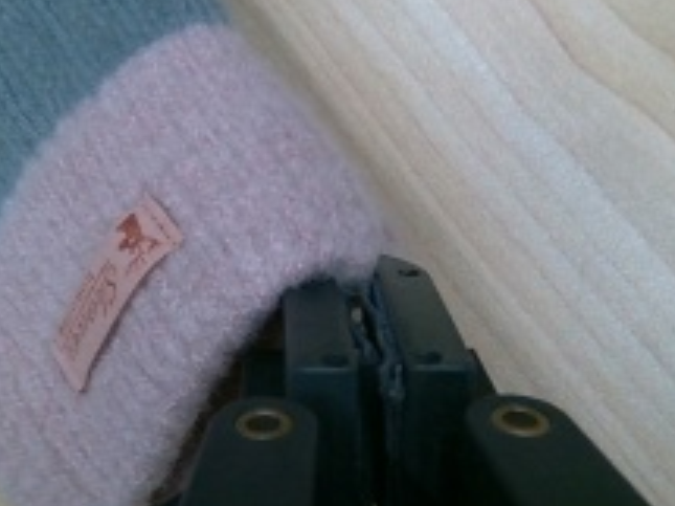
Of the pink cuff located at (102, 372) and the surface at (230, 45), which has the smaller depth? the pink cuff located at (102, 372)
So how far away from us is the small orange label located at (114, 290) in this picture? 111 millimeters
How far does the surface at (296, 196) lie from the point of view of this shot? 107 millimeters
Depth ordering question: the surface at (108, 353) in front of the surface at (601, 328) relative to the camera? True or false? true
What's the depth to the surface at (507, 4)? 154 millimeters
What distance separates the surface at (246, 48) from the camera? 139 millimeters
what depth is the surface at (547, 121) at 151 millimeters
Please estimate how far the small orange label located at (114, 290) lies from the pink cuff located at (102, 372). 13 millimeters
